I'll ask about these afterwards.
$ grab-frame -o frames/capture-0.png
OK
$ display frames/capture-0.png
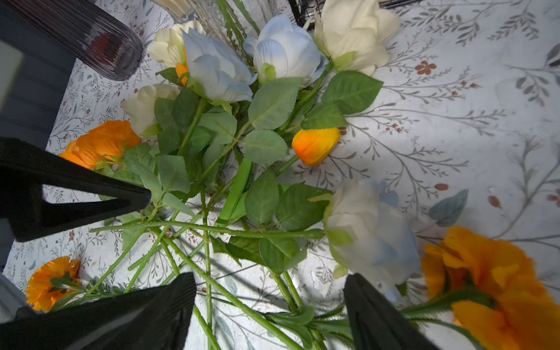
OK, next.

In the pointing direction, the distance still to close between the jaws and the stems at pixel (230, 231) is 8.3 centimetres.
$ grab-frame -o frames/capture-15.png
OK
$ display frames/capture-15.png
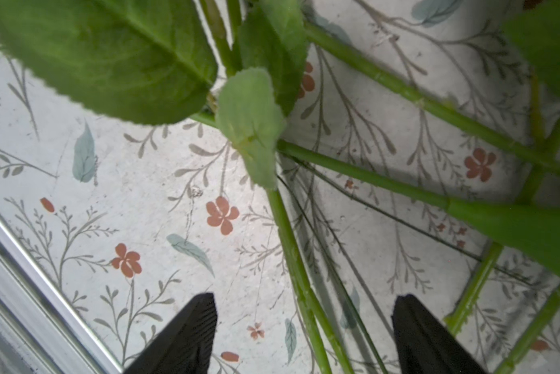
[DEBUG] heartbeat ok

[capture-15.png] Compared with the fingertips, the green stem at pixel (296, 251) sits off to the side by 0.6 centimetres to the left.
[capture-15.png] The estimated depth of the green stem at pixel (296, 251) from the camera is 13.4 centimetres.
